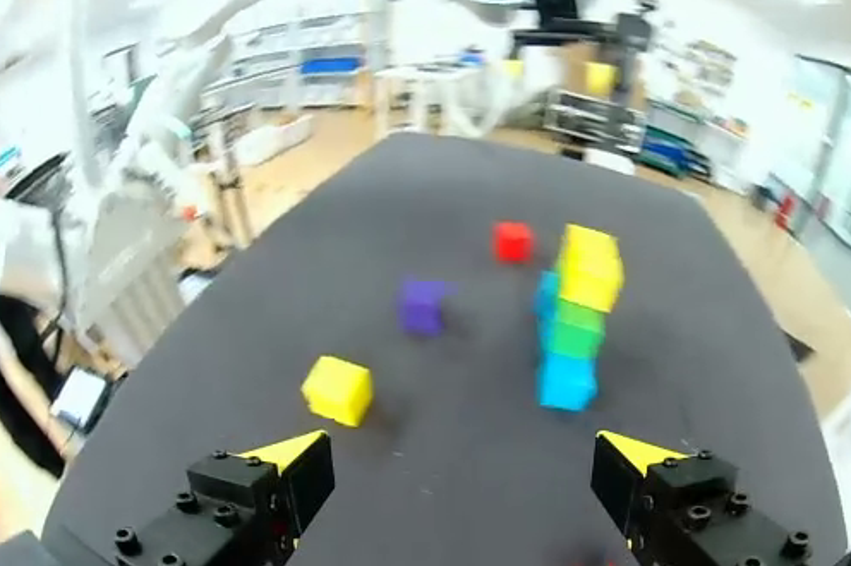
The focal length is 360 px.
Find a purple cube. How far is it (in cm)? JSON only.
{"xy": [421, 295], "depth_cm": 28.0}
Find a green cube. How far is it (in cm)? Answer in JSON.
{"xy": [577, 330], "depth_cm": 23.9}
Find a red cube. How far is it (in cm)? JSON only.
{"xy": [512, 237], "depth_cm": 36.6}
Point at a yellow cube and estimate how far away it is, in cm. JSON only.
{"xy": [337, 390], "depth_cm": 20.8}
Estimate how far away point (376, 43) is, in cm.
327.4
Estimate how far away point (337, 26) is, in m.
3.191
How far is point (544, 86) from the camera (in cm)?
354.5
